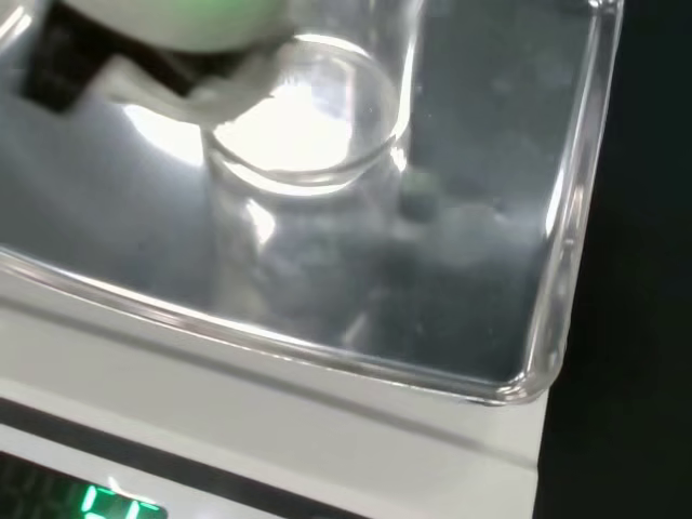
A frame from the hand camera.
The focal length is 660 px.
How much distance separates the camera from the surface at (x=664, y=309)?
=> It's 235 mm away.
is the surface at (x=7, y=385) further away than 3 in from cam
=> yes
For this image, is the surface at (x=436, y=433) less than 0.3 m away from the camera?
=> yes
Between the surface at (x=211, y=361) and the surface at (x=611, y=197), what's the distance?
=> Close to 167 mm.
